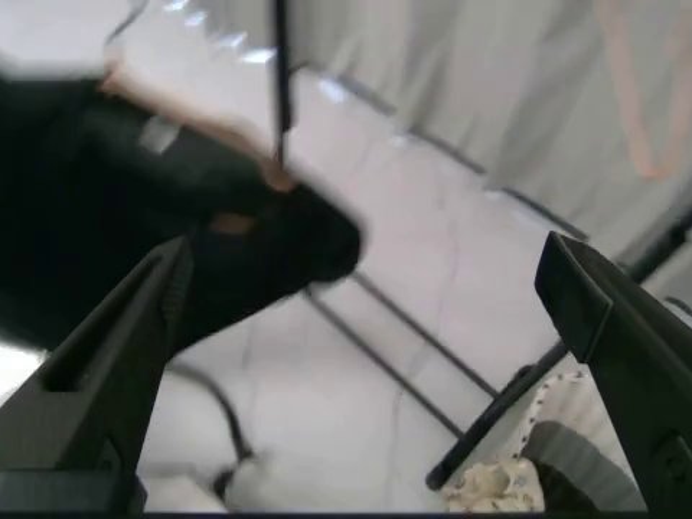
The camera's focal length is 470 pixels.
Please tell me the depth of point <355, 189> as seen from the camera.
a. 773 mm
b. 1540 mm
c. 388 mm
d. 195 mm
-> b.
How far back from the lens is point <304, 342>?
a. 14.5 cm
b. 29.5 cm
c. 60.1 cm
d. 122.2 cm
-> d.
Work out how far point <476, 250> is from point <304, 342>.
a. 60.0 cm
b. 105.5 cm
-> a.
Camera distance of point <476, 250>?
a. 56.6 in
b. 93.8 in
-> a.
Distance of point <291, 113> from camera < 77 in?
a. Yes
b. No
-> a.
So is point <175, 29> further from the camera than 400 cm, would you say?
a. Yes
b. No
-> b.
